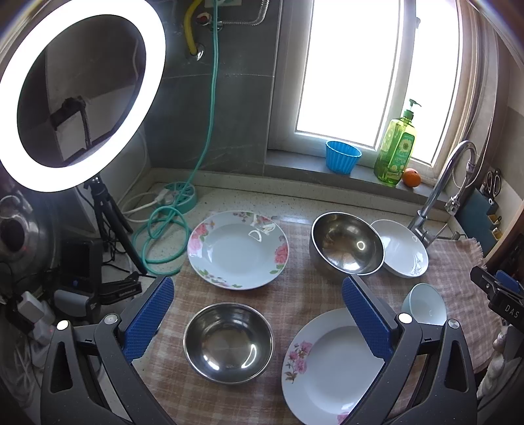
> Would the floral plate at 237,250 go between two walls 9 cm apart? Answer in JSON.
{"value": false}
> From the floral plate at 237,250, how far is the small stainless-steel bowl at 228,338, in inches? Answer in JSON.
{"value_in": 6.8}
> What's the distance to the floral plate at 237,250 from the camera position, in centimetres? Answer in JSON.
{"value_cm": 37.8}
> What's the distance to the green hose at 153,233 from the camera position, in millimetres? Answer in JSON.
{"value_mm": 396}
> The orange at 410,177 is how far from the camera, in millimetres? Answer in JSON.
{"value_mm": 524}
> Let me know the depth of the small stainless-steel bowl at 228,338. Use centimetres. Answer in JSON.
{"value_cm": 23.9}
